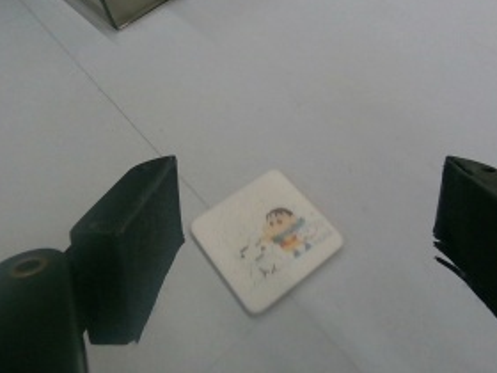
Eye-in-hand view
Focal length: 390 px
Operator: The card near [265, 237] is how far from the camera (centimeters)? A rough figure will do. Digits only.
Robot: 19
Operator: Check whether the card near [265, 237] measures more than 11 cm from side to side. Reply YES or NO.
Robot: NO
